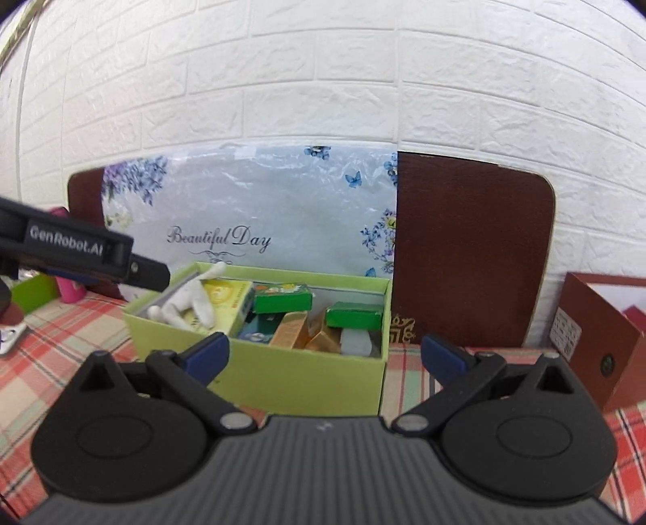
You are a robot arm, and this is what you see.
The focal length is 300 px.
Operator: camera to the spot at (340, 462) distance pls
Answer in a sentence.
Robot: Measured from the camera, the spot at (340, 462) is 0.045 m away.
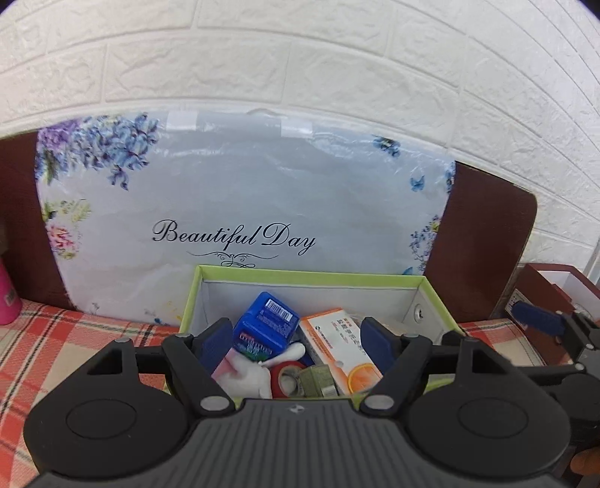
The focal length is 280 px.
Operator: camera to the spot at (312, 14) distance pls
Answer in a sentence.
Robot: Measured from the camera, the spot at (312, 14) is 0.196 m away.
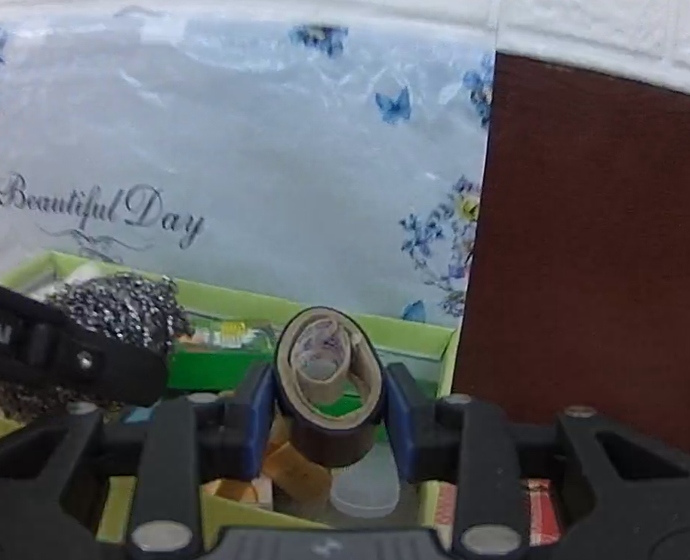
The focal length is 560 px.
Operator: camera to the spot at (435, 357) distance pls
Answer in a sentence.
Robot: Measured from the camera, the spot at (435, 357) is 0.313 m away.
